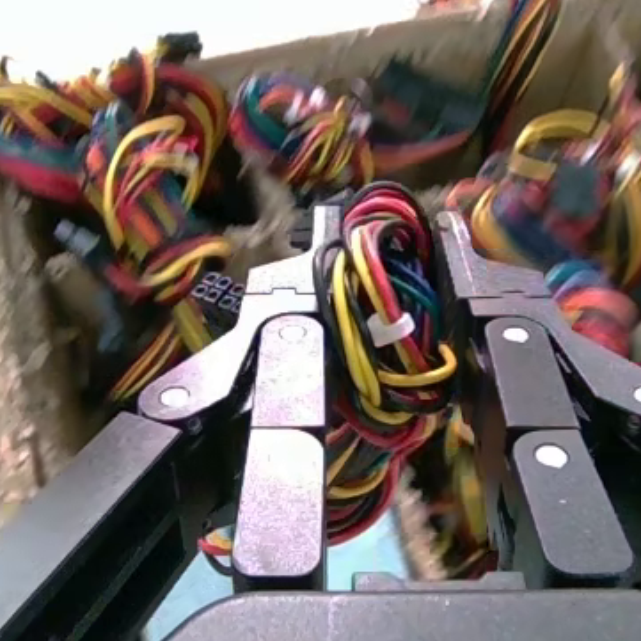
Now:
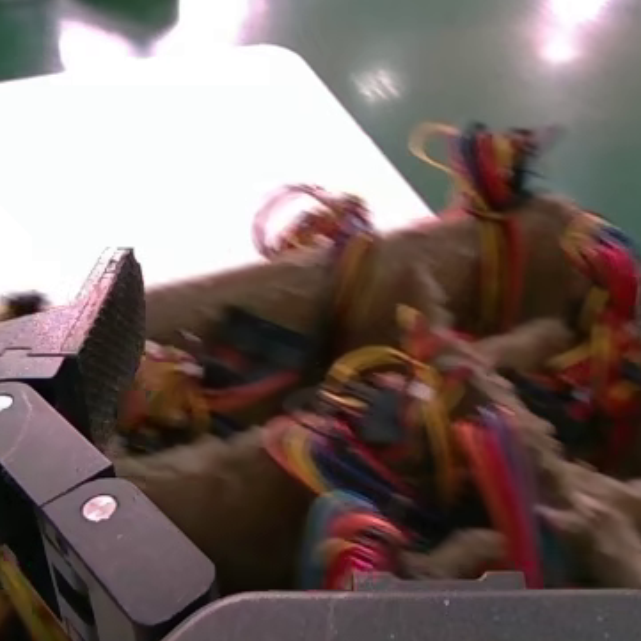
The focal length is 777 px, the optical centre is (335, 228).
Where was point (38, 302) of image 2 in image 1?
[196, 47]
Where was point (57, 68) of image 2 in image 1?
out of view
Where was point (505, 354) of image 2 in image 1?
out of view
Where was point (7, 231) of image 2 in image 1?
out of view
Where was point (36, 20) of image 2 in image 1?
out of view
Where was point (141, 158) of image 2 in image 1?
out of view
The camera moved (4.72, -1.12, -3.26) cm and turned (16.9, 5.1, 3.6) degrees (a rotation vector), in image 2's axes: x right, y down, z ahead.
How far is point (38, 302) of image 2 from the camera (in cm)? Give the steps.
Match in image 1: (196, 47)
Lens distortion: small
Without the rotation = (196, 47) rotated by (-16.9, -5.1, -3.6) degrees = (123, 289)
Shift in x = 123 - 38 = 85 px
Pixels from centre = 123 - 335 = -212 px
Depth = (focal length * move right - pixels from centre * move ahead) / shift = (777 * 4.72 - (-212) * (-3.26)) / 85 = (3667.44 - 691.12) / 85 = 2976.32 / 85 = 35.0 cm
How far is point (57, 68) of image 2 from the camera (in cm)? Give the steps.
Match in image 1: out of view, so can't triangulate
Depth by eye: about 235.7 cm
